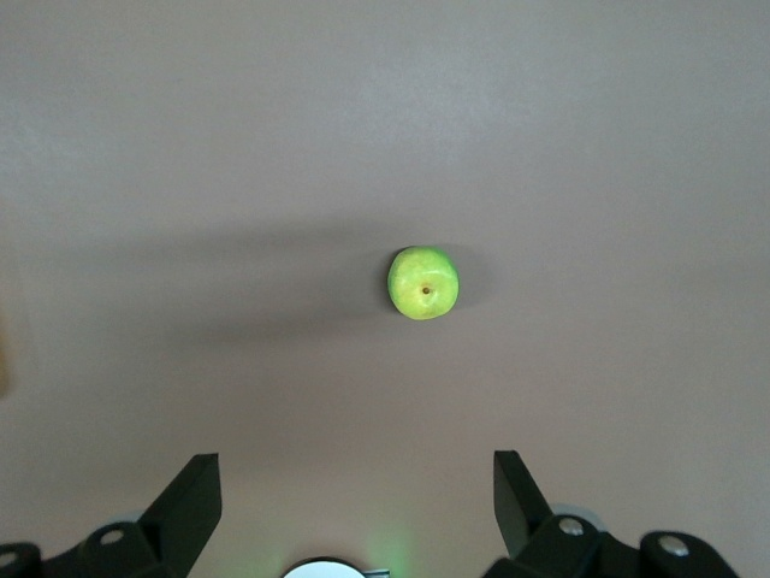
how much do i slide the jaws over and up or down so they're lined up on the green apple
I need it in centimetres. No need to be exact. 5 centimetres to the right / 3 centimetres up.
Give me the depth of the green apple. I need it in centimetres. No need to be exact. ~50 centimetres.
